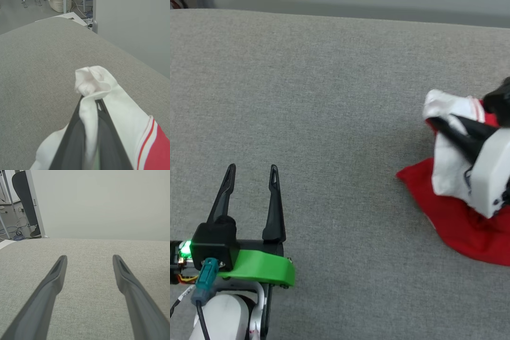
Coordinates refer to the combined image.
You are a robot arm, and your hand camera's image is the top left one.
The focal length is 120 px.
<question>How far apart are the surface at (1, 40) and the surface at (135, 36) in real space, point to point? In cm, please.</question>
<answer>55.0</answer>
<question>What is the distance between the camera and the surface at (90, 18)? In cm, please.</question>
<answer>115.3</answer>
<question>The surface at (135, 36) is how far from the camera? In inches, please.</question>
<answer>21.0</answer>
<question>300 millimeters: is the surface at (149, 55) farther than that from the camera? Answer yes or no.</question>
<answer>Yes.</answer>
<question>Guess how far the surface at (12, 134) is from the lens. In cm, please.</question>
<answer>21.8</answer>
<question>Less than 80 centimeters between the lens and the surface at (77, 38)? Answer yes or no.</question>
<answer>Yes.</answer>
